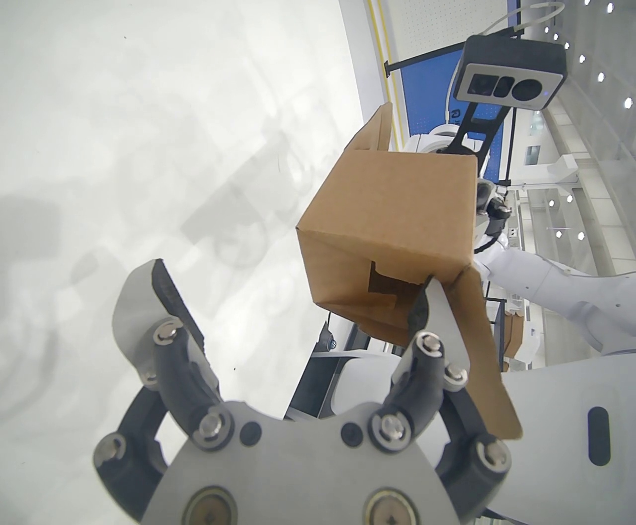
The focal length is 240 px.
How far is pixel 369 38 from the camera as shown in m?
2.039

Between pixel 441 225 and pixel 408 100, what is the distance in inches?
125.48

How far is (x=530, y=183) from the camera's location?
13.849 ft

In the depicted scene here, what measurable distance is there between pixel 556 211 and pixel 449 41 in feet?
13.418

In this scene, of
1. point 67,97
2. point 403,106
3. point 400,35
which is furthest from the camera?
point 403,106

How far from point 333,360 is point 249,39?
0.747m

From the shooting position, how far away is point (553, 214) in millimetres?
4102

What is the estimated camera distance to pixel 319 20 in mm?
360

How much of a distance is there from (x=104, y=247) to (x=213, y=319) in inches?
4.81

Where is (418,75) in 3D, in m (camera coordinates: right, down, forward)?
(1.162, -1.945, 2.314)

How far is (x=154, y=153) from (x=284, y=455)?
22.7 centimetres

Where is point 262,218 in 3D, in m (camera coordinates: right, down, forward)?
(-0.054, -0.061, 0.305)

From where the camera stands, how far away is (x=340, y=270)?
5.61 inches

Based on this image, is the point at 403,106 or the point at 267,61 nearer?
the point at 267,61

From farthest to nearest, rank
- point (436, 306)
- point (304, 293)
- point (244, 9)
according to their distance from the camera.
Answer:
1. point (304, 293)
2. point (244, 9)
3. point (436, 306)

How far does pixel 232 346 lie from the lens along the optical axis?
0.281 m

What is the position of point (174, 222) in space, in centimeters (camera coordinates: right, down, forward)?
(-11.6, -3.9, 21.0)

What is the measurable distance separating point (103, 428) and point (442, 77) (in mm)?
3232

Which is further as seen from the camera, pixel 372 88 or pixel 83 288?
pixel 372 88

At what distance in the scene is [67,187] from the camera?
146 mm

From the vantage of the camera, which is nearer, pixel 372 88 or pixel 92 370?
pixel 92 370

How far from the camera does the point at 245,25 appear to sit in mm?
248

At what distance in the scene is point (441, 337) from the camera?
0.087 m
